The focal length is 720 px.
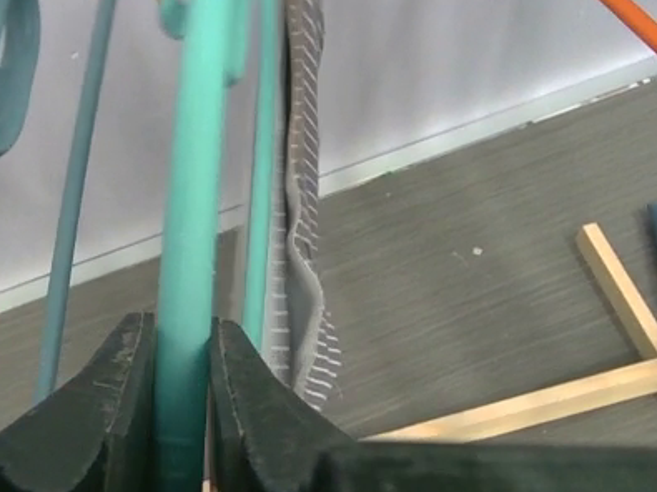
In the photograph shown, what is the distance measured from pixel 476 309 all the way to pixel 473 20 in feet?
0.802

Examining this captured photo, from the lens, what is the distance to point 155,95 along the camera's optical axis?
55.0 cm

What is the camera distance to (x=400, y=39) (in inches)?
24.48

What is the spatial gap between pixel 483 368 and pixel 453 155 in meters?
0.216

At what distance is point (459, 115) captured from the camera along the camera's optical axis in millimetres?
738

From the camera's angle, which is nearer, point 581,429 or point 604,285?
point 581,429

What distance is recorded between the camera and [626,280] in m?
0.638

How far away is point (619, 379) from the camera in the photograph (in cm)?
56.8

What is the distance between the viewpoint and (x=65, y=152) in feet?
1.824

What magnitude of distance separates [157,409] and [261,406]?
0.032 metres

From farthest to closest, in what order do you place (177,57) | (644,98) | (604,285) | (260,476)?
(644,98) > (604,285) > (177,57) > (260,476)

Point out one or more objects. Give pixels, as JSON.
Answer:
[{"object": "teal hanger", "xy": [192, 180]}]

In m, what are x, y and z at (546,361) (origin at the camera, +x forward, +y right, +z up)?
(0.623, 0.171, -0.093)

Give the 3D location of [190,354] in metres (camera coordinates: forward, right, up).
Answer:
(0.122, -0.024, -0.019)

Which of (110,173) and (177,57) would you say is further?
(110,173)

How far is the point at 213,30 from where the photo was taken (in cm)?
14.0

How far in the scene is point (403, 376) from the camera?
61.4 centimetres

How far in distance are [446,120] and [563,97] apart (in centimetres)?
11.8
